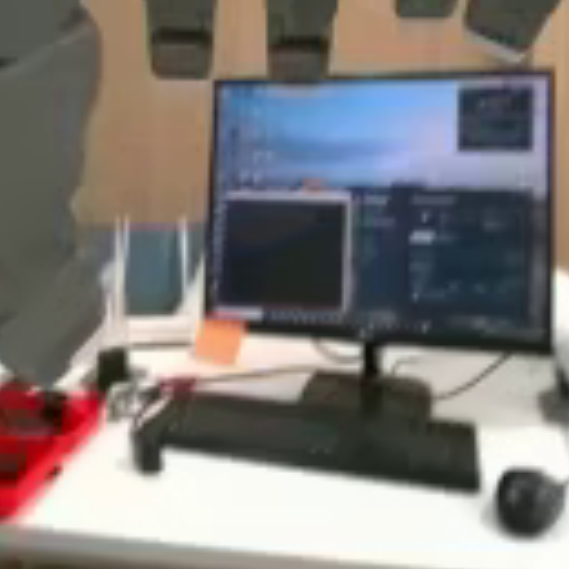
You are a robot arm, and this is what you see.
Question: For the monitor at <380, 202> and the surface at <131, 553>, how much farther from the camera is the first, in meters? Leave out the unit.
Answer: 0.342

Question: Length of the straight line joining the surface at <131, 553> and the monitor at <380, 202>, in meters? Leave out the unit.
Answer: 0.548

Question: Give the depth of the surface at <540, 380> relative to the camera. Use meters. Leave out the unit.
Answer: 1.134

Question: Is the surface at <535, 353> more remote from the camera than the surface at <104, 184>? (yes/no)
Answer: No.

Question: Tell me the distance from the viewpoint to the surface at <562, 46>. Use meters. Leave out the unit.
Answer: 2.280

